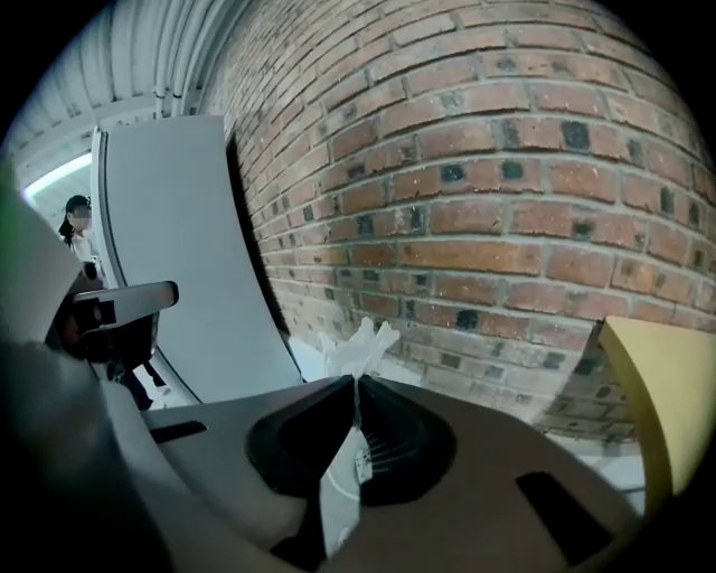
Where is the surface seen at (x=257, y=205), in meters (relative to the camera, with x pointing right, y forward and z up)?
(-0.396, 0.566, 0.343)

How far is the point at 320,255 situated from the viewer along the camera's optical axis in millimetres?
450

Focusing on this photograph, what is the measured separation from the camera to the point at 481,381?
29.6 cm

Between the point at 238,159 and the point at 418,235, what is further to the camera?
the point at 238,159

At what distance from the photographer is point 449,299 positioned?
0.283 metres

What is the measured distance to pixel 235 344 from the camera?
63.9cm

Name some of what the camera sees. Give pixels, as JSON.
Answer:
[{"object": "white crumpled tissue", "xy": [360, 341]}]

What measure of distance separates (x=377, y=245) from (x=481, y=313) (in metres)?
0.232

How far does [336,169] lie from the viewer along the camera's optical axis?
30.9 cm

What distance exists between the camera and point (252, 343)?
70.2 centimetres

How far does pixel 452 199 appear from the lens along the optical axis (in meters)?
0.214

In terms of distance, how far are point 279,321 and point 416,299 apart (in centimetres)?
86.3

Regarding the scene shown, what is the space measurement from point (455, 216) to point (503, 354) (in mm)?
263

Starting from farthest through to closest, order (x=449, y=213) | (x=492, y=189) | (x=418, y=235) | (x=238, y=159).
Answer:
(x=238, y=159) → (x=418, y=235) → (x=449, y=213) → (x=492, y=189)

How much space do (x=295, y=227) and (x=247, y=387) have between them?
79.2 cm

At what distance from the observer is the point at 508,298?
215 millimetres

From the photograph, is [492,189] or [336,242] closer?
[492,189]

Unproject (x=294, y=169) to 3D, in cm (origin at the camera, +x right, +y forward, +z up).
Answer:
(-16.8, 37.6, 32.6)
